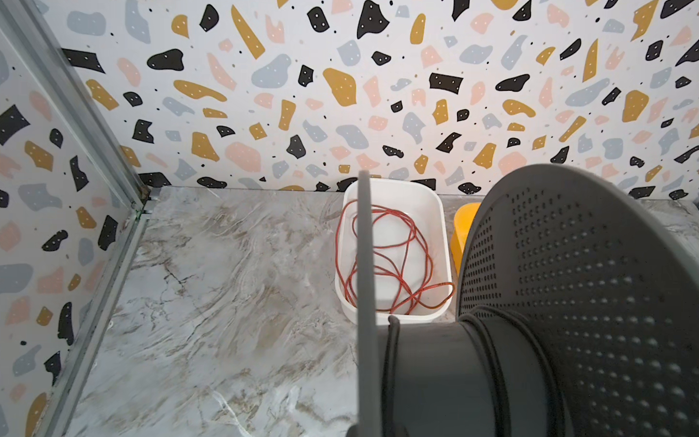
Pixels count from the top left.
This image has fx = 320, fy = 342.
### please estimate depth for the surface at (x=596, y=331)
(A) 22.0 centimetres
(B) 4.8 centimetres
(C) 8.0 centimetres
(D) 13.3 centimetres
(C)

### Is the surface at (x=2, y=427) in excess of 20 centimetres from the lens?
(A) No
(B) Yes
(B)

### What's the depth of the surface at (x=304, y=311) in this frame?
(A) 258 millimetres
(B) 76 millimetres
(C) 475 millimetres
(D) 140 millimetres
(C)

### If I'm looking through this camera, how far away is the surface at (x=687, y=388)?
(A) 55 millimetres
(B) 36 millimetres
(A)

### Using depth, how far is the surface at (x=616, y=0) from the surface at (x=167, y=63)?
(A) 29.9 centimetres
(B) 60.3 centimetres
(B)

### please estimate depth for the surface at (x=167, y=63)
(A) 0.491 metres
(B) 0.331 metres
(A)

